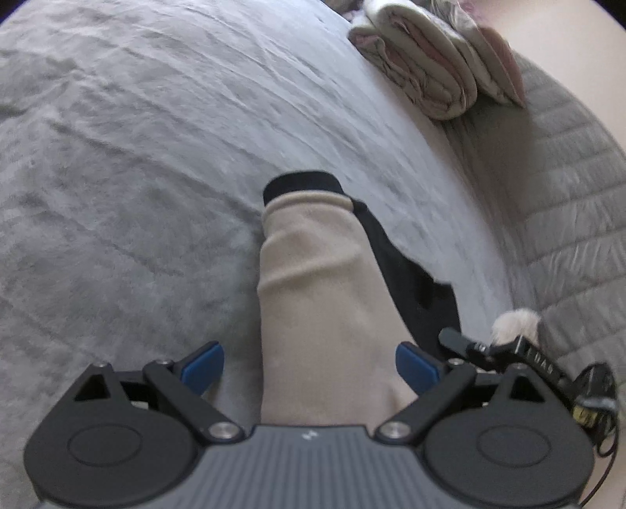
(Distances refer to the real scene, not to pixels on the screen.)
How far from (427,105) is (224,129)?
921mm

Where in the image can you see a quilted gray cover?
(567, 235)

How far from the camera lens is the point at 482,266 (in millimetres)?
542

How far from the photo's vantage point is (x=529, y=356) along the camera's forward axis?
15.3 centimetres

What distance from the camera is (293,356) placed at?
0.129 meters

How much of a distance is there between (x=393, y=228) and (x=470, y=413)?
0.287 meters

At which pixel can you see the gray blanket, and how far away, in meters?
[137, 157], 0.144 meters

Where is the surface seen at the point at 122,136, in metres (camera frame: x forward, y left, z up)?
(0.139, 0.115, 0.086)

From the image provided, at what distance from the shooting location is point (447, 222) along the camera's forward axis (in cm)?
49.5

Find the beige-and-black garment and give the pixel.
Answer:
[313, 274]

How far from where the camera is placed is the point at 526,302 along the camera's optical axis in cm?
61.3

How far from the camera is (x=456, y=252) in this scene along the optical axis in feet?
1.531

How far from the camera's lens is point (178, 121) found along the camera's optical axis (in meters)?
0.173

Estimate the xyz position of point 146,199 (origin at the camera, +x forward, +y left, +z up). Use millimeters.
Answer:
(141, 90, 43)

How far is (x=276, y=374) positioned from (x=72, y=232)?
122mm

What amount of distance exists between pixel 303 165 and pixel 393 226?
13.6 cm

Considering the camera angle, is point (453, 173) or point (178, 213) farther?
point (453, 173)

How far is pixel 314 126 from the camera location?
300mm

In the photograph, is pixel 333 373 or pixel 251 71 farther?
pixel 251 71

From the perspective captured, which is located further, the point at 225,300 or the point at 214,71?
the point at 214,71
